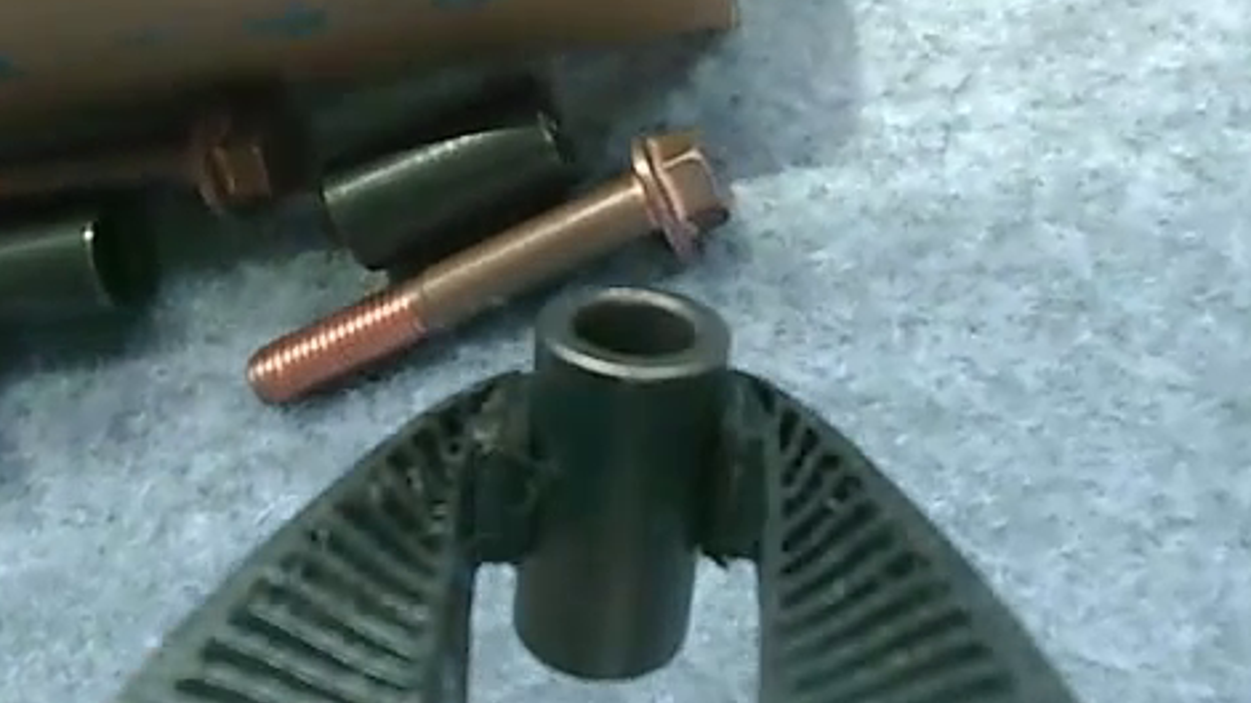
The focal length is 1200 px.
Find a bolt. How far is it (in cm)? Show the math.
Location: (672, 198)
Endpoints: (302, 399), (712, 172)
Size in the image = √((712 - 302)² + (399 - 172)²) = 469 px
Physical size ≈ 7.2 cm
Distance from the camera = focal length × physical size / size in the image = 1200 × 7.2 / 469 = 18.4 cm
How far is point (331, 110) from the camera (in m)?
0.19
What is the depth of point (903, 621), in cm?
8.8
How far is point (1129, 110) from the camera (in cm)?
17.8
